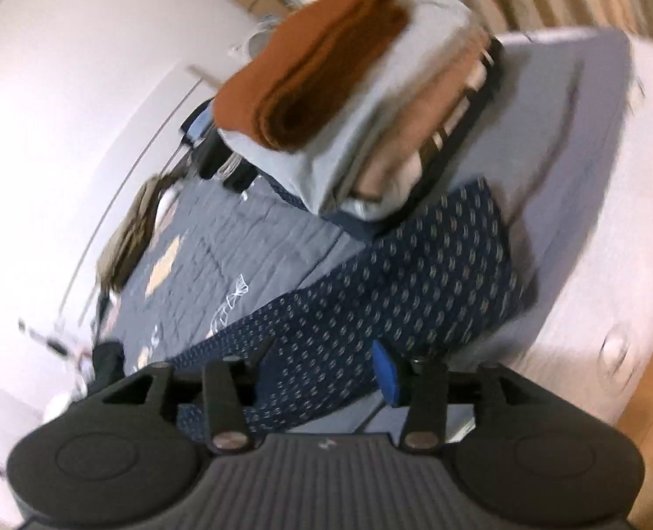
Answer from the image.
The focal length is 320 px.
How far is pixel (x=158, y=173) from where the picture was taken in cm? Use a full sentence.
The distance between the lens and pixel (x=158, y=173) is 161 cm.
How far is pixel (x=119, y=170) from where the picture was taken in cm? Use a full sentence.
The distance between the lens and pixel (x=119, y=170) is 152 cm.
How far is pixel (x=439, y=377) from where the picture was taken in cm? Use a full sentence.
The distance between the lens and pixel (x=439, y=377) is 8 cm.
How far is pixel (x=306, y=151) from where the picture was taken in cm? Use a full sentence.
The distance between the lens and pixel (x=306, y=151) is 25 cm.
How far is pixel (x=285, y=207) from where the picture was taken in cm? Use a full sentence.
The distance between the lens and pixel (x=285, y=207) is 46 cm.
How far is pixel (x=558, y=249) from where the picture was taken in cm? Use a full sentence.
The distance between the lens and pixel (x=558, y=249) is 18 cm.
